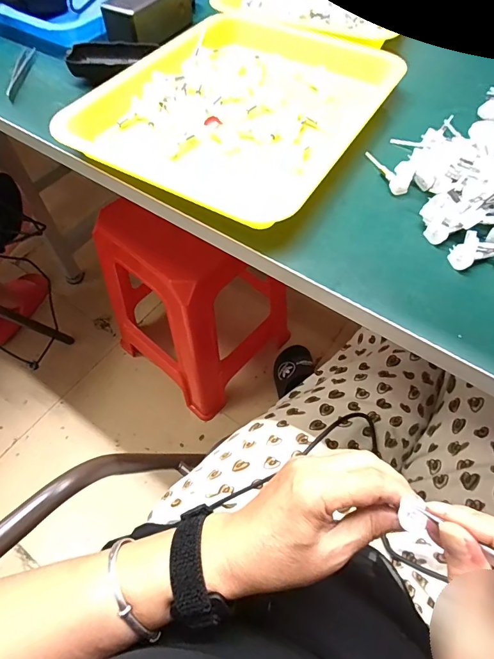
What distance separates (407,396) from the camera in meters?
0.49

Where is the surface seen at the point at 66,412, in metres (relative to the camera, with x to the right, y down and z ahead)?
(-0.474, 0.220, 1.021)

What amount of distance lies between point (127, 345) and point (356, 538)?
36.93 inches

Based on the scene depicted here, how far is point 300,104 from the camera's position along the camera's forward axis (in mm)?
433

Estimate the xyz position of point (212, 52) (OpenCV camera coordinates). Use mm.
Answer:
(-44, -348, 487)

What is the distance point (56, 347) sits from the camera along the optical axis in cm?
112.0

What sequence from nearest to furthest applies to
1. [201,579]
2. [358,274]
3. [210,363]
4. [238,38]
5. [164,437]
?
1. [201,579]
2. [358,274]
3. [238,38]
4. [210,363]
5. [164,437]

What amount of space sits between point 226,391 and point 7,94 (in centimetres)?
74.3

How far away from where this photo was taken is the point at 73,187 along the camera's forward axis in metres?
1.39

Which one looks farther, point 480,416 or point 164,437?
point 164,437

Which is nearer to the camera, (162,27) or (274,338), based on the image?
(162,27)

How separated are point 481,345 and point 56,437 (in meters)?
0.99

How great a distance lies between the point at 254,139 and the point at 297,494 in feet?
1.11

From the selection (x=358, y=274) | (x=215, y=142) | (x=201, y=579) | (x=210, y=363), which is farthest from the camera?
(x=210, y=363)

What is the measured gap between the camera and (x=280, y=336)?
1.07 metres

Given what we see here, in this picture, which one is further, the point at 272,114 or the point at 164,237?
the point at 164,237

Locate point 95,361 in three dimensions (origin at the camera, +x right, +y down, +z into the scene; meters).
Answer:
(-0.431, 0.092, 1.101)

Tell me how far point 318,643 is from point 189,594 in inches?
4.79

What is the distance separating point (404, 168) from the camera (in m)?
0.37

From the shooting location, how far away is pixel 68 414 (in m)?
1.02

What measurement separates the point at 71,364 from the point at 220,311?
1.464ft

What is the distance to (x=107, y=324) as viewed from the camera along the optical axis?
1172mm

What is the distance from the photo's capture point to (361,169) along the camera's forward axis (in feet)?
1.26
